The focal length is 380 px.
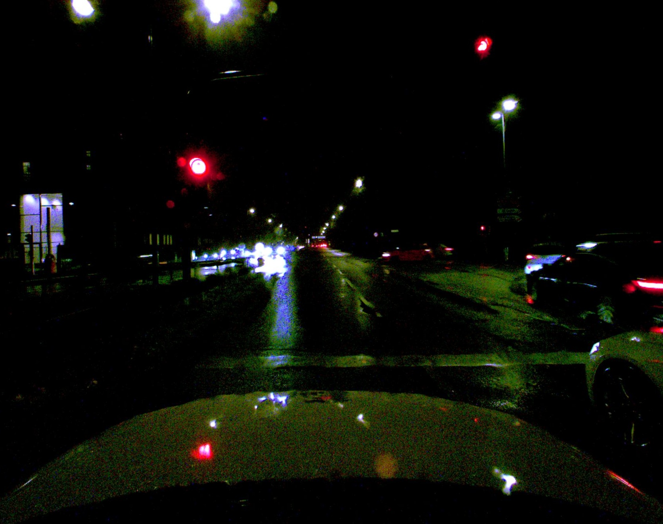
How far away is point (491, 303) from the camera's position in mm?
9932

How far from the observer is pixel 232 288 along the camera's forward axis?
11.7 metres

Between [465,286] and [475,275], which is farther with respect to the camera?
[475,275]

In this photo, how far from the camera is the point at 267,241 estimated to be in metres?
41.8

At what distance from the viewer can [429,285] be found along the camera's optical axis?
554 inches

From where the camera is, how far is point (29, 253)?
31652 mm

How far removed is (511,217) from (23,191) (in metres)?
48.4

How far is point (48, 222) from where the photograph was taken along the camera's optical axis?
2735cm

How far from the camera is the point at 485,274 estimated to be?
18.2 metres

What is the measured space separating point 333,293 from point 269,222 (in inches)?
1206

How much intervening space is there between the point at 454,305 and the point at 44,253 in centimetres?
3739

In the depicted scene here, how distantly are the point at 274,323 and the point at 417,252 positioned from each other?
2161 cm

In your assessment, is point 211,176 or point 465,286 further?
point 465,286

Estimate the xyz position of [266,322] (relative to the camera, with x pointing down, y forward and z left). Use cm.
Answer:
(121, 775, 131)

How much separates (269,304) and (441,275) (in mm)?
10327

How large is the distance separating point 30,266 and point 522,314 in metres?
30.8

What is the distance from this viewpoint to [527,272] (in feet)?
52.1

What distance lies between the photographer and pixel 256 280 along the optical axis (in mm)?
14671

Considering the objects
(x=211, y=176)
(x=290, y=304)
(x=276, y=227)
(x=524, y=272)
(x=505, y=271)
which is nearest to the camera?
(x=211, y=176)

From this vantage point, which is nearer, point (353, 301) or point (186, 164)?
point (186, 164)

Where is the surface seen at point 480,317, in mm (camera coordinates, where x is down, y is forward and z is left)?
(1129, 8137, -3061)

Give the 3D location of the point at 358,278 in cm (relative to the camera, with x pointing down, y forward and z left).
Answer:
(72, 1767, -123)

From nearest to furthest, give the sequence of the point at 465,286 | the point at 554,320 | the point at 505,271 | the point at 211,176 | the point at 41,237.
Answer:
the point at 554,320 < the point at 211,176 < the point at 465,286 < the point at 505,271 < the point at 41,237
